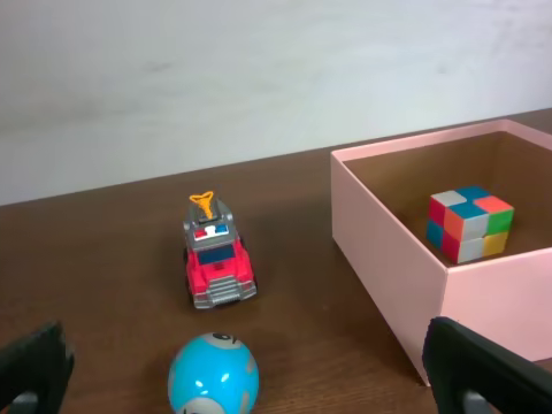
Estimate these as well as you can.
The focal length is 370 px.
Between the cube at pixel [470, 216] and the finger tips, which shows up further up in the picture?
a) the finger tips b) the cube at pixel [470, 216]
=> b
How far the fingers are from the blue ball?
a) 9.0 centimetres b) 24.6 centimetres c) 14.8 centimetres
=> c
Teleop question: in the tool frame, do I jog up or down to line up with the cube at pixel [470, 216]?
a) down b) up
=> a
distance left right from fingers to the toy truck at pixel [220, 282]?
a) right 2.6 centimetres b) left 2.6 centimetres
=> b
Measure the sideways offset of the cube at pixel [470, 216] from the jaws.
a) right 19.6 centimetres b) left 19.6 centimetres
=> a
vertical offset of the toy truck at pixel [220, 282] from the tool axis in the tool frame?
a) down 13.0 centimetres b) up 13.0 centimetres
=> a
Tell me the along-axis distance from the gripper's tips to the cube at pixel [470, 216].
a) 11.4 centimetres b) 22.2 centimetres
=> b
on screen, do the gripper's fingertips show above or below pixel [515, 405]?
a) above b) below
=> a
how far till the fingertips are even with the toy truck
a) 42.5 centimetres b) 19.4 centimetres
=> b
